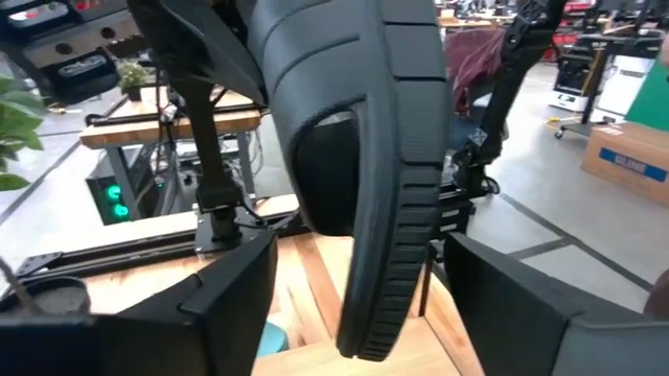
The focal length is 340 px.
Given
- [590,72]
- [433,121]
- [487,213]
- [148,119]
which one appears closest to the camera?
[433,121]

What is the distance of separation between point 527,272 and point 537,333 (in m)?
0.016

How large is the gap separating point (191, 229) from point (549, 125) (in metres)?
4.492

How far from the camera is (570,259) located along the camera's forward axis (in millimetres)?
1998

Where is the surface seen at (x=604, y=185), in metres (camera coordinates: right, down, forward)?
(2.218, -0.046, 2.776)

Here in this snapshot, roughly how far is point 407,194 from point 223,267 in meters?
0.048

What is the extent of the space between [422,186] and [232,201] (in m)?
0.646

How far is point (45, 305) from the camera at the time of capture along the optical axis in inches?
18.59

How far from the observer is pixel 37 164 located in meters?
3.311

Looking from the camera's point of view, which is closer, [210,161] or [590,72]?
[210,161]

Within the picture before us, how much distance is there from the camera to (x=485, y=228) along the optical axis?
2318 mm

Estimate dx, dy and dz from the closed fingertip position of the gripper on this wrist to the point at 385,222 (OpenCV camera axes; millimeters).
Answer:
(3, -11, -20)

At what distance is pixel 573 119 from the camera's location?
3.906m

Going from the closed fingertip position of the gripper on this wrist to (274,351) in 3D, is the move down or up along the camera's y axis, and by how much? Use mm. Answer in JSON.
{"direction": "down", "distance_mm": 204}

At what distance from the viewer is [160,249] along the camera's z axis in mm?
710

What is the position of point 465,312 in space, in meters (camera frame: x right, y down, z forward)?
(0.036, 0.034, 0.093)

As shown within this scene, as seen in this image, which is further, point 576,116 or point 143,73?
point 576,116

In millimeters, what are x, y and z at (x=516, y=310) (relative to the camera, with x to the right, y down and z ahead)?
(39, 26, 72)

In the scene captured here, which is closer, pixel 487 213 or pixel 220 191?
pixel 220 191

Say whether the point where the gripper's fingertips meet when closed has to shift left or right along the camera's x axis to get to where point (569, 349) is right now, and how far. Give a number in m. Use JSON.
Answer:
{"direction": "right", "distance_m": 0.031}

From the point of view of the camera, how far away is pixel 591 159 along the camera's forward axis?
2.946m

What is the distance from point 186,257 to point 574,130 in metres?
4.315

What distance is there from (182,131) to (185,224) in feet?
3.045

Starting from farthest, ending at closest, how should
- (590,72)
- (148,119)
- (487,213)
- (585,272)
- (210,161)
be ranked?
1. (590,72)
2. (487,213)
3. (585,272)
4. (148,119)
5. (210,161)

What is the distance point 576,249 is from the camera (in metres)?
2.085

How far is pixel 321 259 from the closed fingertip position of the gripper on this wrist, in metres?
0.589

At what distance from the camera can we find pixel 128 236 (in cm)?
75.8
